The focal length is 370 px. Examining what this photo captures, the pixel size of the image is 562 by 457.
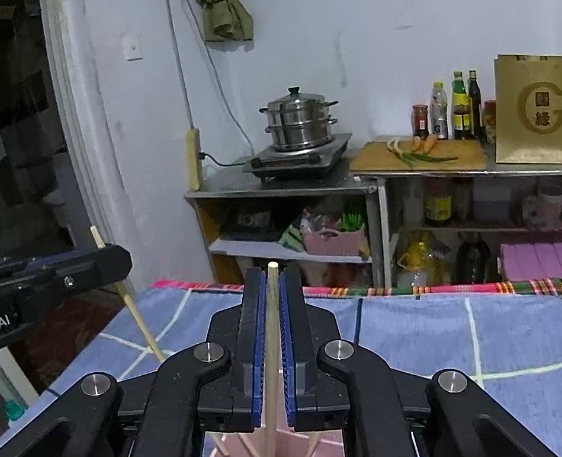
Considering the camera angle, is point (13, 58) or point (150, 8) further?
point (13, 58)

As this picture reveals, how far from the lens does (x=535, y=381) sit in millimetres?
334

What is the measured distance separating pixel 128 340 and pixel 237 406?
0.581 metres

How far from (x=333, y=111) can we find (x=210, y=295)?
1141 millimetres

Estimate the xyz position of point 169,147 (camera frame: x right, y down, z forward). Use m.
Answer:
(-0.422, -0.299, 1.306)

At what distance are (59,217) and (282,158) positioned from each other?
6.345 ft

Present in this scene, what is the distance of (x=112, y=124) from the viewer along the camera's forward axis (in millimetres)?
1087

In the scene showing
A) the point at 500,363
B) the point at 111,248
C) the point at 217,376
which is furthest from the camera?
the point at 500,363

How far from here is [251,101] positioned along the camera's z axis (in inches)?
65.51

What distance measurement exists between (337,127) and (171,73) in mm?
744

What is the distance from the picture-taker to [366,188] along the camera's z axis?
1.100 metres

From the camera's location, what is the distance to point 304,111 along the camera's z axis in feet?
4.142

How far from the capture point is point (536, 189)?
122.7 centimetres

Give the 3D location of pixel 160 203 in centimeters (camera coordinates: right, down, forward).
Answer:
(-44.4, -8.7, 129.8)

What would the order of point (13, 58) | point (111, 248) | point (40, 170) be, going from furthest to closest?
1. point (40, 170)
2. point (13, 58)
3. point (111, 248)

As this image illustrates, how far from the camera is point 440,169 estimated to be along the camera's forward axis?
3.269 ft

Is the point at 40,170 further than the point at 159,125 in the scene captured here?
Yes

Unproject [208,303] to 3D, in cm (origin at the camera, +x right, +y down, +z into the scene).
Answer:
(-12.7, 13.5, 62.9)

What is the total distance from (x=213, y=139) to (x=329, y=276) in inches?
30.68

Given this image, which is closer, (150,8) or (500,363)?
(500,363)

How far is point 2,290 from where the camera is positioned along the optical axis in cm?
10.0

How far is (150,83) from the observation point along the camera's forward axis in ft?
3.934

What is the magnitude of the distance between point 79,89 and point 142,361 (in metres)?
0.940
